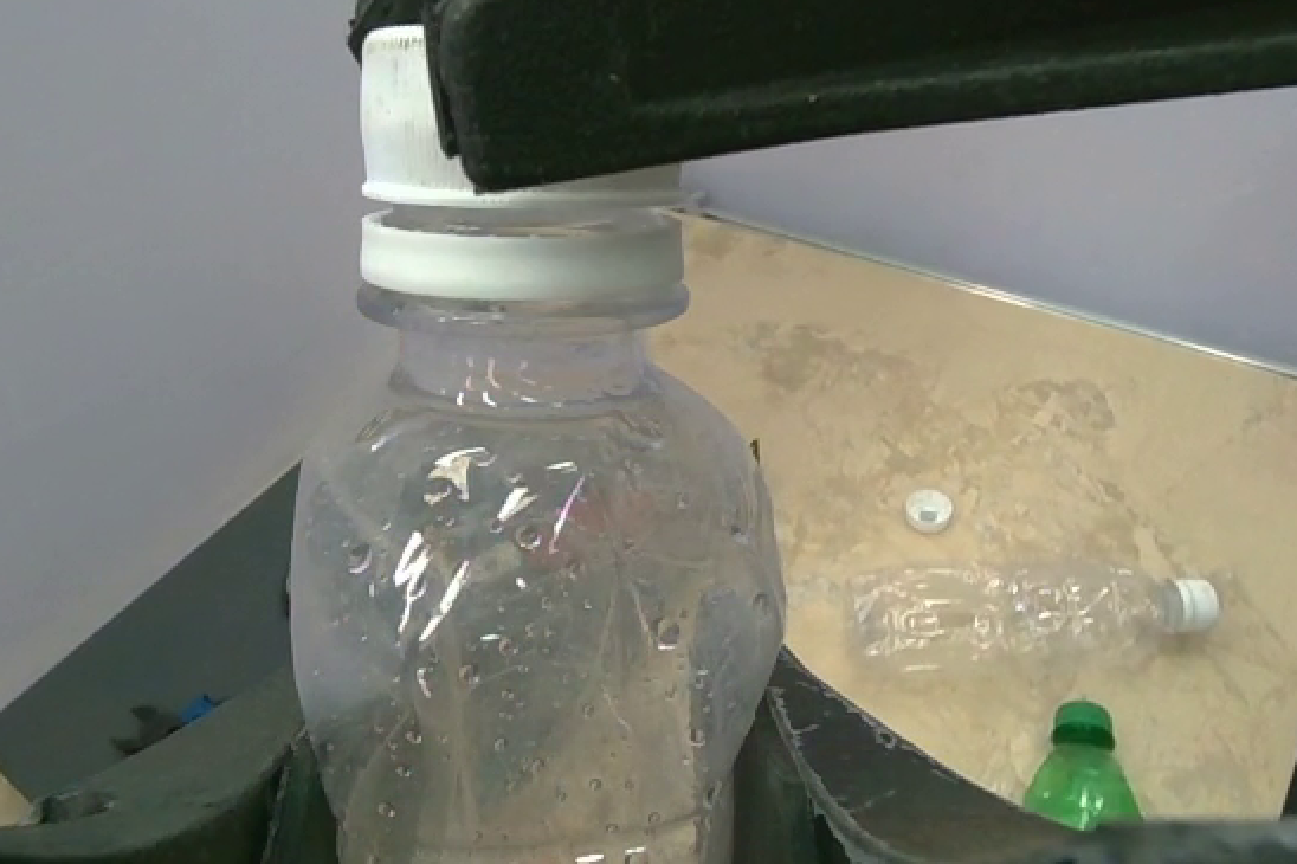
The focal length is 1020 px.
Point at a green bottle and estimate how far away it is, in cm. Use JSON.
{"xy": [1078, 794], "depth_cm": 52.1}
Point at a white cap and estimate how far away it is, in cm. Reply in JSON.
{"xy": [457, 261], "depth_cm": 8.8}
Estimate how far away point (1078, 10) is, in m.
0.079
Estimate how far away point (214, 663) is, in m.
0.632
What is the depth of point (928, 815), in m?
0.071
